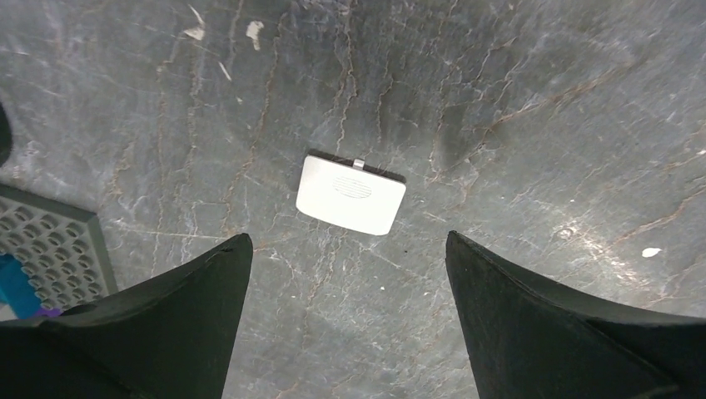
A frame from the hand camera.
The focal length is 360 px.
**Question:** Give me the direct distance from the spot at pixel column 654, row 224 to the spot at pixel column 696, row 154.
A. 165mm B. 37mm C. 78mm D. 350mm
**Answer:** B

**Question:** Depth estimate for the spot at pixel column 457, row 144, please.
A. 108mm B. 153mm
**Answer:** B

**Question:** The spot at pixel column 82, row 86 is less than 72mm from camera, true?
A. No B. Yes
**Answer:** A

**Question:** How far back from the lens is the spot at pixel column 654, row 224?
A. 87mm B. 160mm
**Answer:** B

